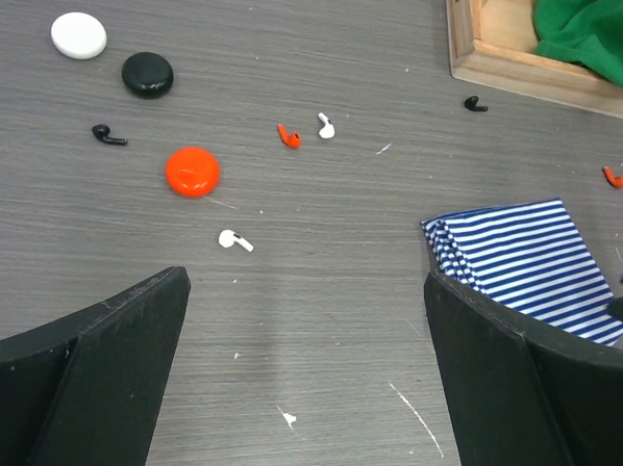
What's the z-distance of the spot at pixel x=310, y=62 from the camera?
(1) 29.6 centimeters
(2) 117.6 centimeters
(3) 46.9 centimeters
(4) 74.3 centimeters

(3) 46.9 centimeters

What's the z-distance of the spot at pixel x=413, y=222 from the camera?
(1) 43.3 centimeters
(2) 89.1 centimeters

(1) 43.3 centimeters

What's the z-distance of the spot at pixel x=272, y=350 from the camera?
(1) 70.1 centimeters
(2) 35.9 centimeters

(2) 35.9 centimeters

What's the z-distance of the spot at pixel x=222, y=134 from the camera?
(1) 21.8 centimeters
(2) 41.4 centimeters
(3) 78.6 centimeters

(2) 41.4 centimeters

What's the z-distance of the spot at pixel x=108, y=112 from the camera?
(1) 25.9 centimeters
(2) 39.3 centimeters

(2) 39.3 centimeters

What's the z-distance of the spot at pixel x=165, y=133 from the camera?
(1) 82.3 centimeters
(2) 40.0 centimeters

(2) 40.0 centimeters

